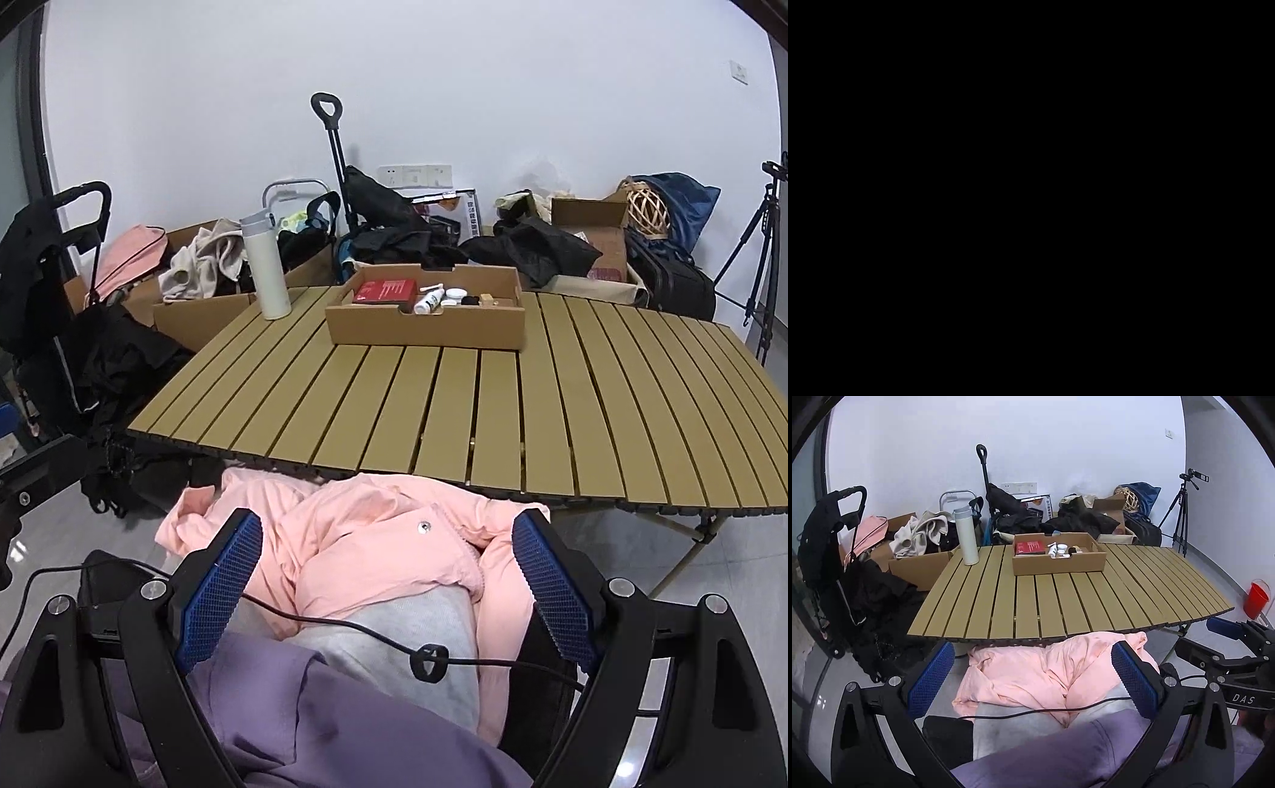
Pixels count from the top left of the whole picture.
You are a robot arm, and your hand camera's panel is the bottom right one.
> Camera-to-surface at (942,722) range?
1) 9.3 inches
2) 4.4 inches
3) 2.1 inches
1
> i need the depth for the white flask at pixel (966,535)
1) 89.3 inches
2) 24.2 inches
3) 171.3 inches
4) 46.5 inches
2
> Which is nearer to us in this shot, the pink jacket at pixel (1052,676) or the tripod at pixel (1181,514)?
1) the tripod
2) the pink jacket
2
